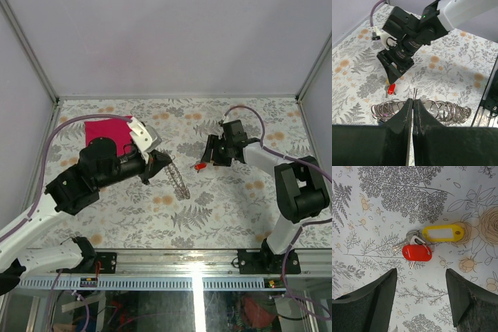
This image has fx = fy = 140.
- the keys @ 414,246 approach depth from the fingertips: 0.040 m.
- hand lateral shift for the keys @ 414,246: Left by 0.010 m.
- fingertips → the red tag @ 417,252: 0.035 m.
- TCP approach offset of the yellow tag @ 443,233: 0.038 m.
